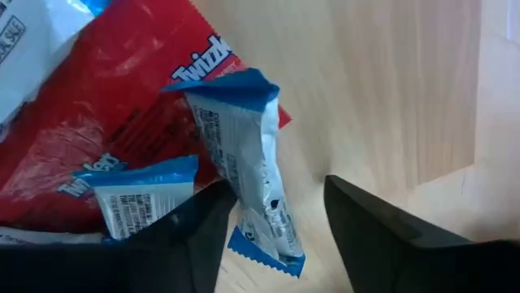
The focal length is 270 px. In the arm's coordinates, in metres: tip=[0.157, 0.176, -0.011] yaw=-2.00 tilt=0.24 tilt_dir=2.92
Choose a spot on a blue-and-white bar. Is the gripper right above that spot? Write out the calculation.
Blue-and-white bar: at (243, 203)
Where the gripper would land: (284, 190)
Offset right in the picture ≈ -0.016 m
Offset up in the picture ≈ 0.011 m (measured in the arm's xy plane; from this camera angle, the point appears below the landing spot)
Picture right, in the arm's axes = (cos(yaw), sin(yaw)) = (cos(-2.00), sin(-2.00)) = (-0.416, -0.909)
Picture up, in the arm's axes = (-sin(yaw), cos(yaw)) = (0.909, -0.416)
Move = offset right × picture right + offset up × picture up = -0.016 × (-0.416, -0.909) + 0.011 × (0.909, -0.416) = (0.017, 0.010) m
New position = tip + move = (0.157, 0.176) + (0.017, 0.010) = (0.174, 0.186) m
Length of the move = √(0.017² + 0.010²) = 0.01972 m
Lined up (within 0.02 m)? 0.01972 < 0.02, so yes
